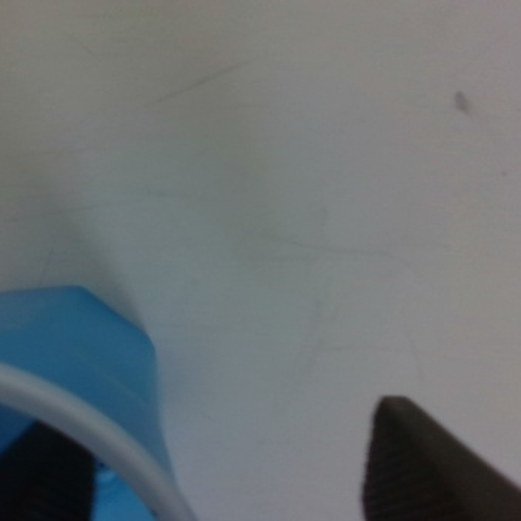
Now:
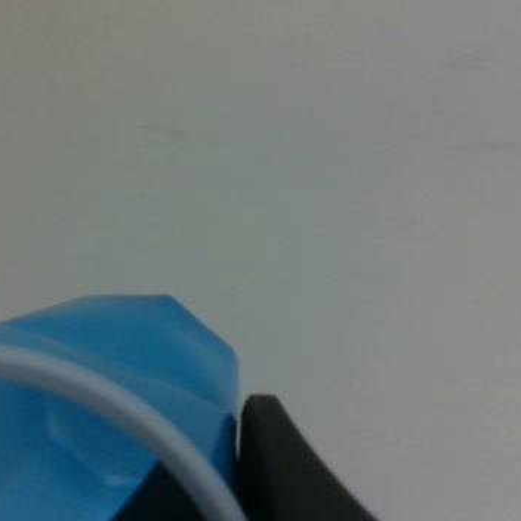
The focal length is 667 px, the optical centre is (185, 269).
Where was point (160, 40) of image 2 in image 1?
out of view
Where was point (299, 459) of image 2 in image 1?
on the gripper
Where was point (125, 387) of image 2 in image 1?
moved
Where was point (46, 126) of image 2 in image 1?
out of view
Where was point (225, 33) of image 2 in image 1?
out of view
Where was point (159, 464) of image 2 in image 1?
on the gripper
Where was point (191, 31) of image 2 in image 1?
out of view
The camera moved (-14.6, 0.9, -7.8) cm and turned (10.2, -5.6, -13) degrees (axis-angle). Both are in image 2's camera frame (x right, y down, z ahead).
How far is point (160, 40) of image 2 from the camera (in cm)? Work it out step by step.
Match in image 1: out of view, so can't triangulate
Depth by eye ≈ 23.9 cm
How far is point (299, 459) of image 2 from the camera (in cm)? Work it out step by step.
Match in image 1: it moves with the camera, so can't triangulate
Depth by eye ≈ 9.3 cm
